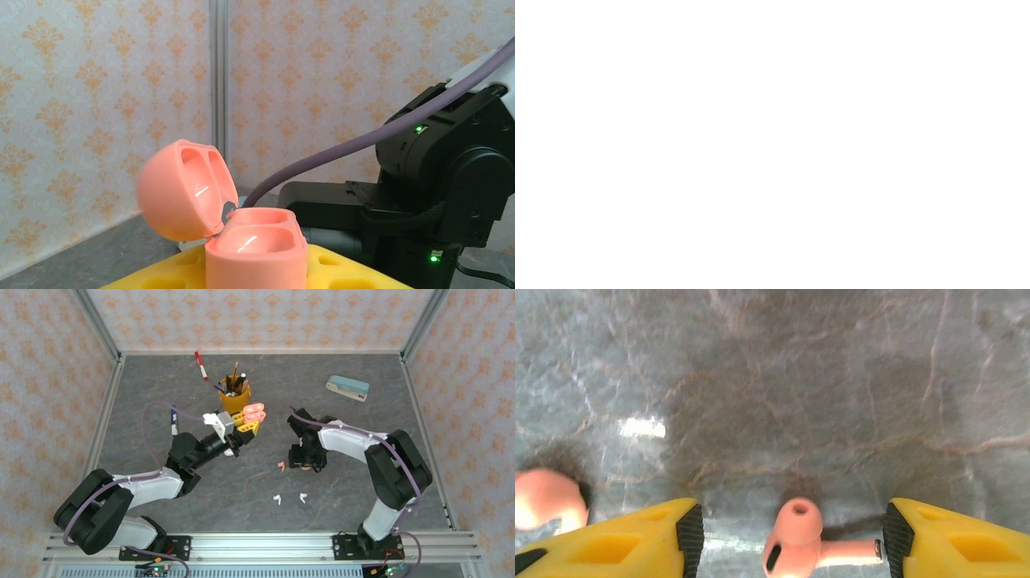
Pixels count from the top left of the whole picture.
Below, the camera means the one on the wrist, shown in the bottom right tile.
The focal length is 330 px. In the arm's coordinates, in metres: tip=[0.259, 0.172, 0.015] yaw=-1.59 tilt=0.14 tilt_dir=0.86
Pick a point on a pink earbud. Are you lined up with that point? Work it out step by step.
Pink earbud: pixel (791, 554)
Going straight down, the gripper lands at: (793, 513)
Offset right in the picture: about 0.001 m
Offset up in the picture: about -0.004 m
Picture right, in the arm's axes = (cos(yaw), sin(yaw)) = (cos(-1.59), sin(-1.59)) = (-0.019, -1.000)
Picture up, in the arm's axes = (-sin(yaw), cos(yaw)) = (1.000, -0.019)
Move = offset right * picture right + offset up * picture up = 0.001 * (-0.019, -1.000) + (-0.004) * (1.000, -0.019) = (-0.004, -0.001) m
New position = tip + move = (0.259, 0.172) + (-0.004, -0.001) = (0.255, 0.171) m
Length of the move = sqrt((-0.004)^2 + (-0.001)^2) = 0.004 m
Lined up (within 0.02 m)? 0.004 < 0.02, so yes
